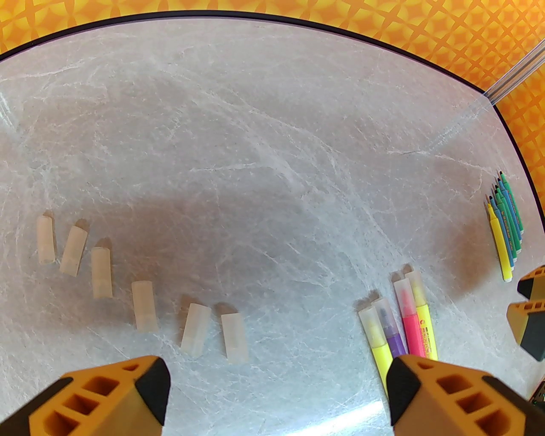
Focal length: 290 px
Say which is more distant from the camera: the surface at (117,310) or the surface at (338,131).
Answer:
the surface at (338,131)
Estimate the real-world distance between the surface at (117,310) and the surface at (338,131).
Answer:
roughly 26.9 centimeters
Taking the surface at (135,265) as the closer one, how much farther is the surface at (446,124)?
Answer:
roughly 18.0 centimeters
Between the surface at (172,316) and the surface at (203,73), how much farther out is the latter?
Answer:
roughly 7.9 centimeters
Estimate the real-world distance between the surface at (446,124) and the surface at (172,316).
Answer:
roughly 46.3 centimeters
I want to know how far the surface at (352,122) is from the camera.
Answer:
roughly 30.1 centimeters
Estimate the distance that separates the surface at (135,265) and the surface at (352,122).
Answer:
roughly 26.6 centimeters
